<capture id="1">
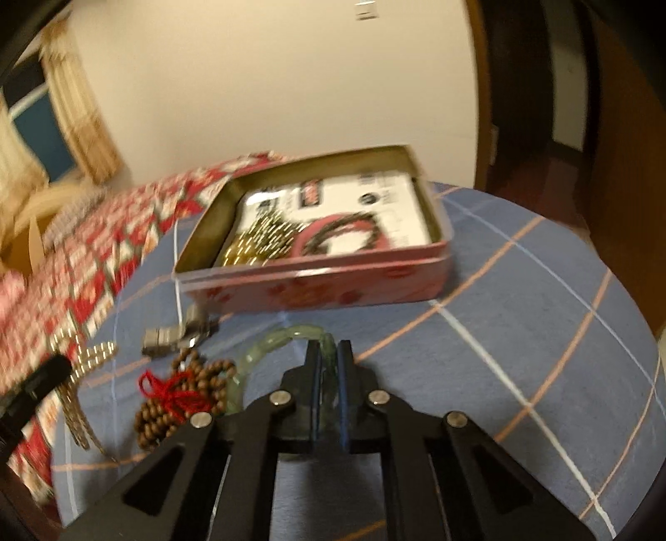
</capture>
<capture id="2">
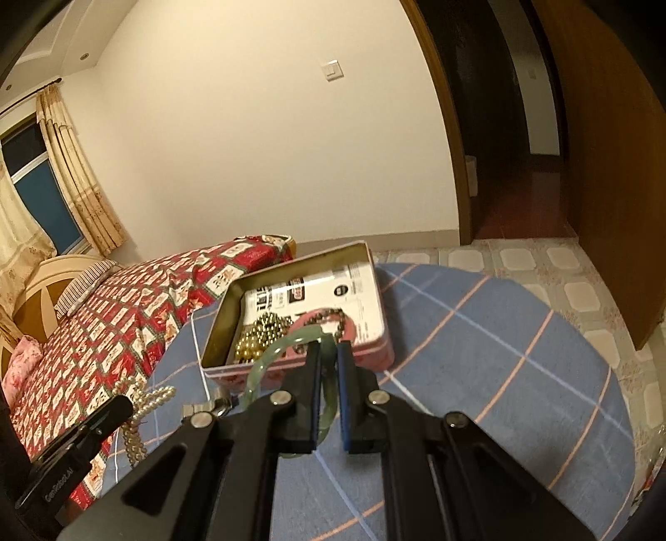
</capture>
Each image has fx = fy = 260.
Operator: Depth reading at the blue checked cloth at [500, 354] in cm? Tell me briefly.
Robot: About 17.8 cm from the camera.
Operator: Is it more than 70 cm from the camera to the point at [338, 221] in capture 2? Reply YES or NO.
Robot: YES
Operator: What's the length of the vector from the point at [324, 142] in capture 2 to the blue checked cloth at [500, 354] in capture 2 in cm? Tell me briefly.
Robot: Roughly 127.4 cm in a straight line.
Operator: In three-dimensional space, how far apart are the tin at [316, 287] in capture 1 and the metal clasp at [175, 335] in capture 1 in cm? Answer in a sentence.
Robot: I'd say 12.4 cm.
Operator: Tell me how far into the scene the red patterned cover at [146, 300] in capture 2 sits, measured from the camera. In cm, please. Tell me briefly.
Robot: About 58.3 cm.
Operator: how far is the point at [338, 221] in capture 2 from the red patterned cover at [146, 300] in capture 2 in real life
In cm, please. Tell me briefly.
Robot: Around 113.0 cm.
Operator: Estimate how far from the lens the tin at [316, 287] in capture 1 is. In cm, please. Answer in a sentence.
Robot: I'd estimate 16.0 cm.
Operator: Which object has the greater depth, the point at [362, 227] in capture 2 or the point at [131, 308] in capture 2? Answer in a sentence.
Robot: My answer is the point at [362, 227] in capture 2.
